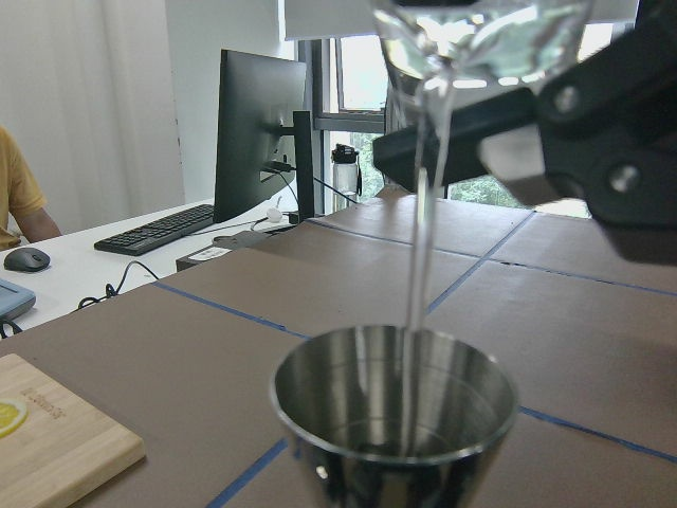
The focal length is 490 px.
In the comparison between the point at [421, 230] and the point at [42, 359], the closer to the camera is the point at [421, 230].
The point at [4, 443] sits 40.0cm from the camera.
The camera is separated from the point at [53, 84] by 242.2cm.
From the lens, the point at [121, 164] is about 248.1cm away.
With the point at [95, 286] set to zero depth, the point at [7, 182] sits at 54.6cm.
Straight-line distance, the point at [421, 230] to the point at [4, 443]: 39.7cm.
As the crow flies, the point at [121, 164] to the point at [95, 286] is 167.6cm.
